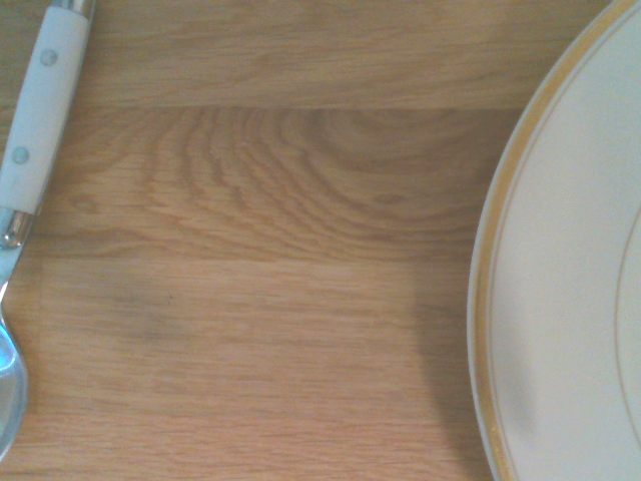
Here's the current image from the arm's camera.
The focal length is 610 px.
Question: Camera-to-spot at pixel <91, 222> range?
1. 169.3 cm 2. 40.6 cm 3. 82.9 cm 4. 19.9 cm
Answer: 4

Question: Estimate the real-world distance between the spot at pixel <169, 400> and the spot at pixel <142, 317>.
1. 5.3 cm 2. 2.8 cm 3. 1.5 cm
Answer: 2

Question: Looking at this photo, what's the depth of the spot at pixel <142, 317>?
1. 30.2 cm 2. 19.7 cm
Answer: 2

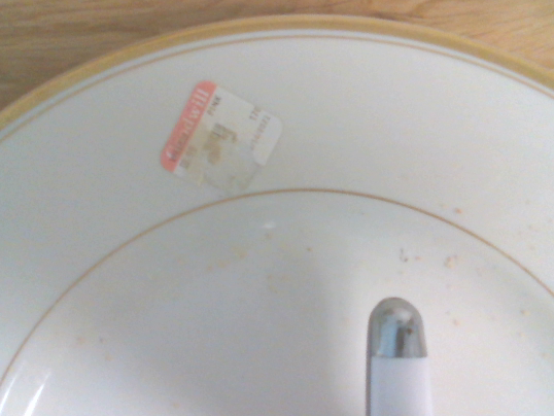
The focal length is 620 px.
Question: Camera-to-spot at pixel <263, 413> range?
1. 4.6 cm 2. 15.4 cm 3. 6.8 cm 4. 10.3 cm
Answer: 2

Question: Estimate the real-world distance between the spot at pixel <272, 410> and the spot at pixel <58, 343>.
1. 3.1 cm 2. 5.6 cm
Answer: 2

Question: Looking at this photo, what's the depth of the spot at pixel <505, 9>?
1. 11.1 cm 2. 5.2 cm 3. 7.6 cm 4. 16.1 cm
Answer: 4

